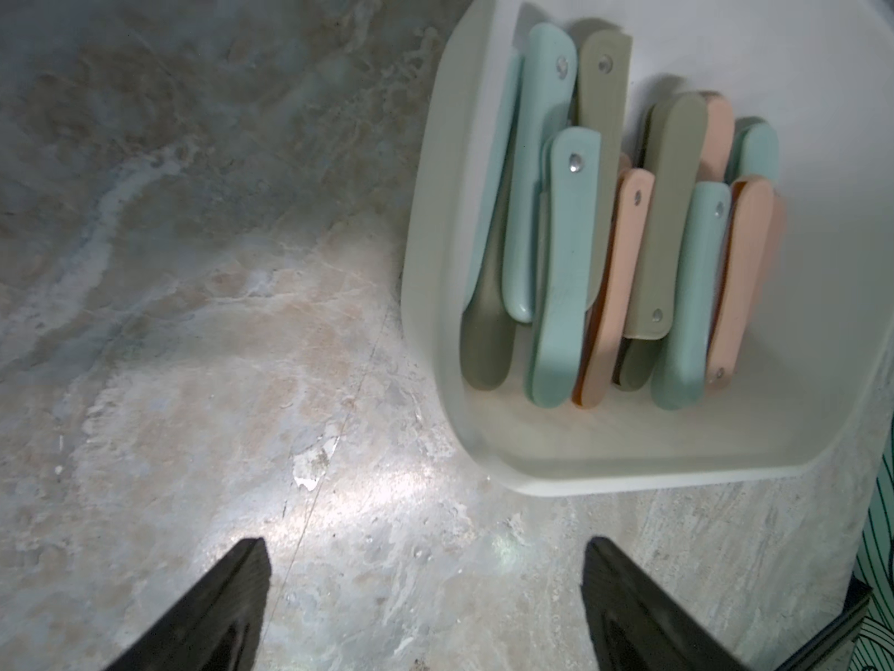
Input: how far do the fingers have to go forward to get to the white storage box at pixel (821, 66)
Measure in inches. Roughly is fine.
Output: 5
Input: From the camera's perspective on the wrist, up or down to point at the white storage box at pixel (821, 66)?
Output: up
